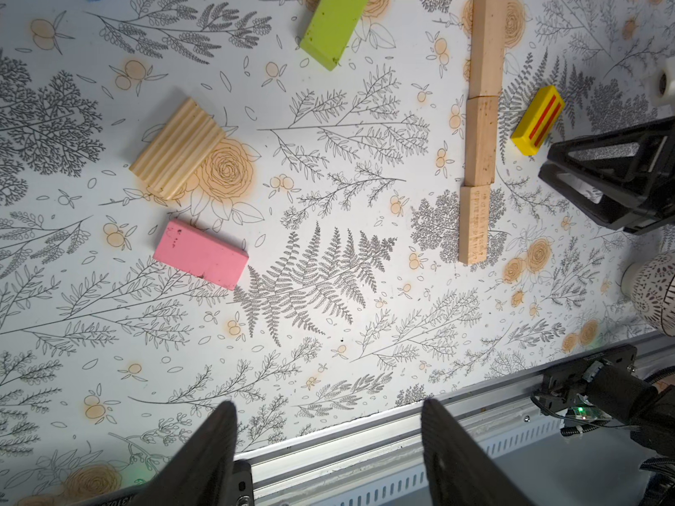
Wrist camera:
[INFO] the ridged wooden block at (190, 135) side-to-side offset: left 9.0 cm
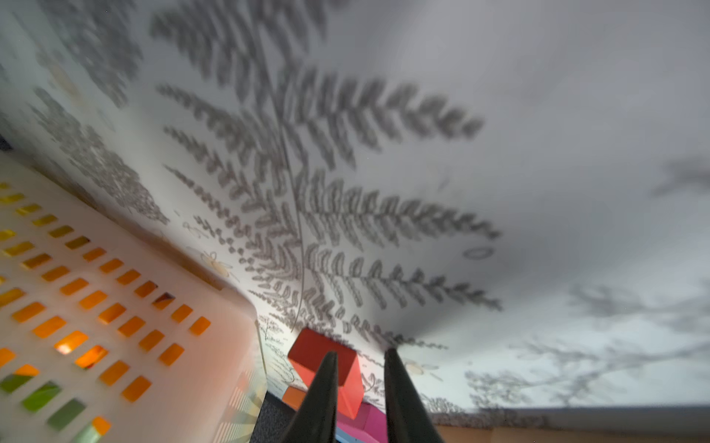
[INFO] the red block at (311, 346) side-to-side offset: left 2.3 cm
